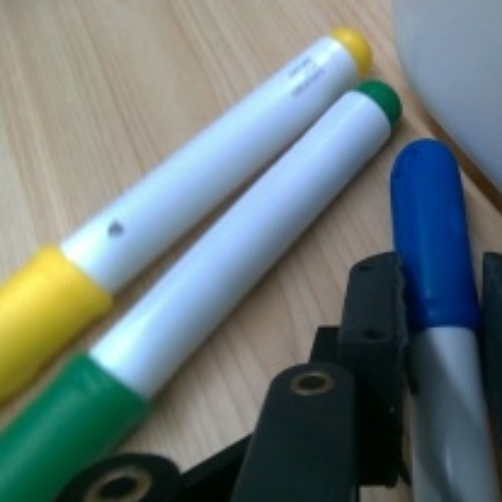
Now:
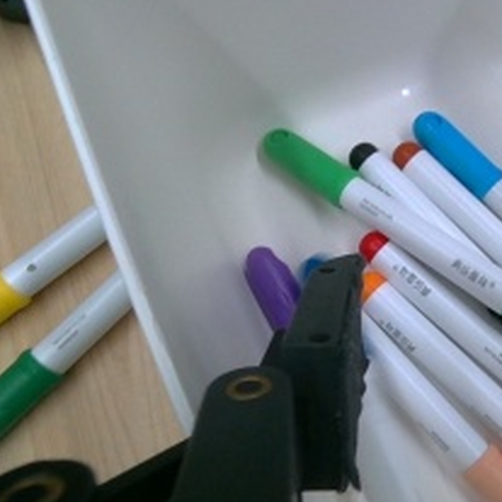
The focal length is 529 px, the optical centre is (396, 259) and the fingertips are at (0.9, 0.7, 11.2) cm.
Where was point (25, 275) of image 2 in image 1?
[105, 244]
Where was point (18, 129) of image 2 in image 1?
[77, 65]
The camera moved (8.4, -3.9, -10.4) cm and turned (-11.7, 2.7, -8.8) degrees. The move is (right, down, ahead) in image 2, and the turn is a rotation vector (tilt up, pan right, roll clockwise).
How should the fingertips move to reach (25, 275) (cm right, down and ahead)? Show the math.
Match in image 1: (105, 244)
Lens distortion: small
Without the rotation = (105, 244) rotated by (11.7, -2.7, 8.8) degrees = (75, 82)
Parallax in y = 82 - 275 = -193 px
Pixels from centre = 82 - 259 = -177 px
Depth = (focal length * move down - pixels from centre * move ahead) / parallax = (529 * (-3.9) - (-177) * (-10.4)) / (-193) = (-2063.1 - 1840.8) / (-193) = -3903.9 / (-193) = 20.2 cm
Right of the camera = (x - centre x) * depth / focal length = (25 - 396) * 20.2 / 529 = -14.2 cm
Down from the camera = (y - centre y) * depth / focal length = (275 - 259) * 20.2 / 529 = 0.6 cm
Offset = (right, down, depth) - fingertips = (-14.2, 0.6, 20.2) - (0.9, 0.7, 11.2) = (-15.1, -0.1, 9.0) cm
Is that point where the fingertips would close? no
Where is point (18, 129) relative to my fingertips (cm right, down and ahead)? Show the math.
Match in image 1: (77, 65)
Lens distortion: small
Without the rotation = (77, 65) rotated by (11.7, -2.7, 8.8) degrees = (49, -137)
Parallax in y = -137 - 129 = -266 px
Pixels from centre = -137 - 259 = -396 px
Depth = (focal length * move down - pixels from centre * move ahead) / parallax = (529 * (-3.9) - (-396) * (-10.4)) / (-266) = (-2063.1 - 4118.4) / (-266) = -6181.5 / (-266) = 23.2 cm
Right of the camera ~ -16.8 cm
Down from the camera ~ -5.8 cm
Offset = (right, down, depth) - fingertips = (-16.8, -5.8, 23.2) - (0.9, 0.7, 11.2) = (-17.7, -6.5, 12.0) cm
Is that point where the fingertips would close? no
